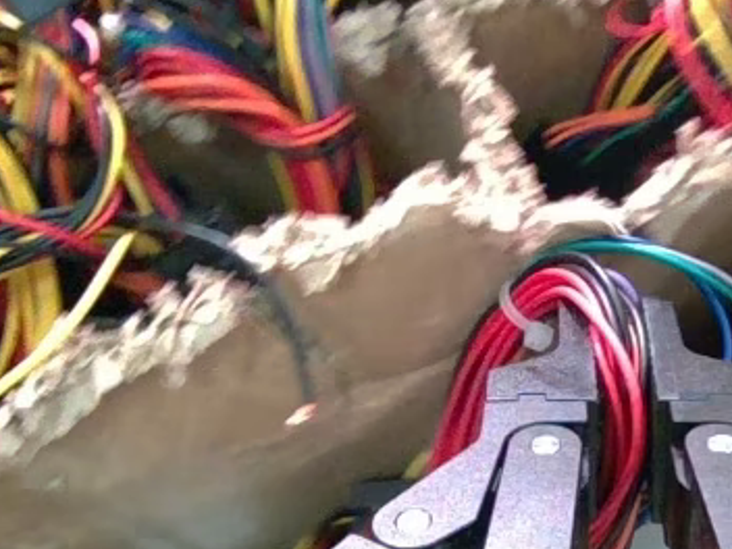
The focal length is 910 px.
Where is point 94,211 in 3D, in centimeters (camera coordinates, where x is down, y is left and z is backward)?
(-1.2, 5.0, -18.8)

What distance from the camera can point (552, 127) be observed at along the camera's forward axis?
0.778 feet

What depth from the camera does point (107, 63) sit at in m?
0.203

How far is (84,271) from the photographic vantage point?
201mm

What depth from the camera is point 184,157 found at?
8.50 inches

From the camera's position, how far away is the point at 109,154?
0.640 feet

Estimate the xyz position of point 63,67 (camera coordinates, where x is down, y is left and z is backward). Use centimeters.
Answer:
(-4.1, 5.8, -19.7)

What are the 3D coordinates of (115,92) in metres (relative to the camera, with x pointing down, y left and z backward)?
(-0.037, 0.050, -0.204)

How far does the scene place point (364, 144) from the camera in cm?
22.2

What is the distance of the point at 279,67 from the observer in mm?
209

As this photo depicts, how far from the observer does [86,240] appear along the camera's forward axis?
18.9 centimetres

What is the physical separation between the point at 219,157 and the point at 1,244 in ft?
0.164

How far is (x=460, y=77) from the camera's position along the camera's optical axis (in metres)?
0.194
